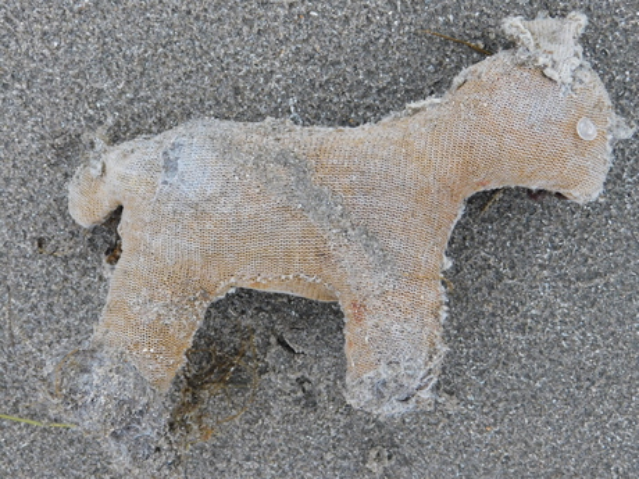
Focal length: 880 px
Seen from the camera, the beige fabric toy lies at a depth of 23.6 cm.
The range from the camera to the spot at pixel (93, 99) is 28.0 cm.
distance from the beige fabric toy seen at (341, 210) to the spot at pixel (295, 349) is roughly 7.0 cm
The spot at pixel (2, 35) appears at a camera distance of 27.9 cm.
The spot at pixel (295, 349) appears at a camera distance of 28.8 cm.
